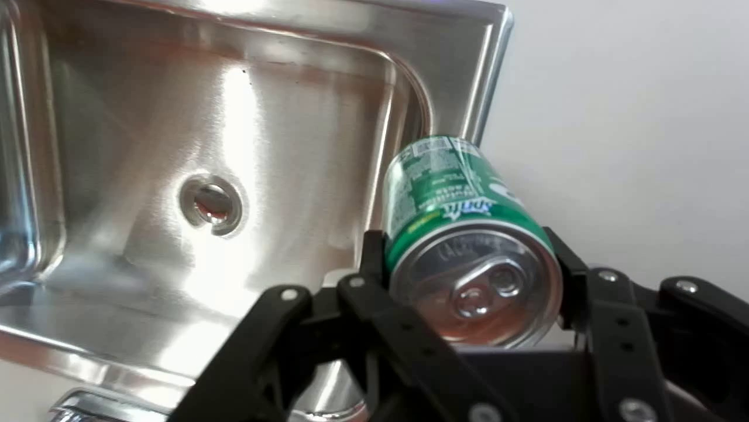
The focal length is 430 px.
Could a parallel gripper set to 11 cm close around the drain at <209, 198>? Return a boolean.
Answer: true
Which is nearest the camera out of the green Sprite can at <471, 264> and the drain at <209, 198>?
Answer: the green Sprite can
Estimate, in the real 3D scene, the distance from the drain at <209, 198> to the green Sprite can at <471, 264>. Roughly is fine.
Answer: approx. 35 cm
